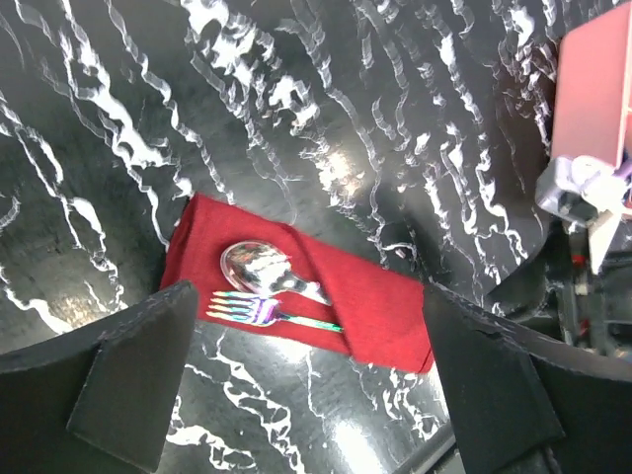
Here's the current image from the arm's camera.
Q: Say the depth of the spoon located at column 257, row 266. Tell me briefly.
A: 306 millimeters from the camera.
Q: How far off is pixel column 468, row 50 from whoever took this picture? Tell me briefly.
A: Looks like 414 millimeters.
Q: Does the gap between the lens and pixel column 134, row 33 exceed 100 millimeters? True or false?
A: true
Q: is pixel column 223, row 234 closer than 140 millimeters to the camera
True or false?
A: false
